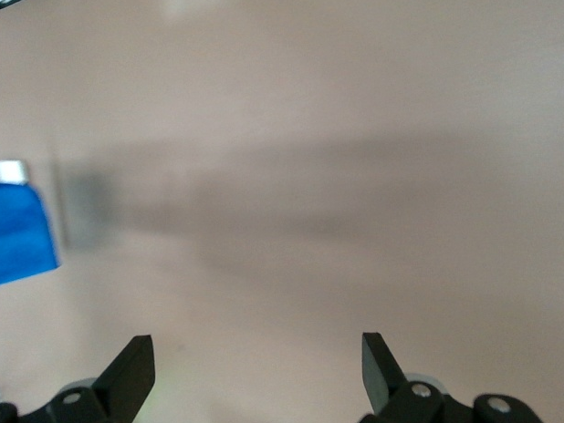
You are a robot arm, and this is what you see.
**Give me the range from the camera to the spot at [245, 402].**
Approximately 62.9cm

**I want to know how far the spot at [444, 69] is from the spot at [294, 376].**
Approximately 48.3cm

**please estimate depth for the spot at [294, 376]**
Approximately 56.4cm

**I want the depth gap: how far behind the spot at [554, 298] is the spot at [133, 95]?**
Approximately 23.0cm

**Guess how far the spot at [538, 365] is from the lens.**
Approximately 39.1cm

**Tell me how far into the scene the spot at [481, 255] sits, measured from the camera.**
Approximately 39.8cm

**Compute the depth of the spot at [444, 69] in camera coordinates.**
Approximately 37.6cm

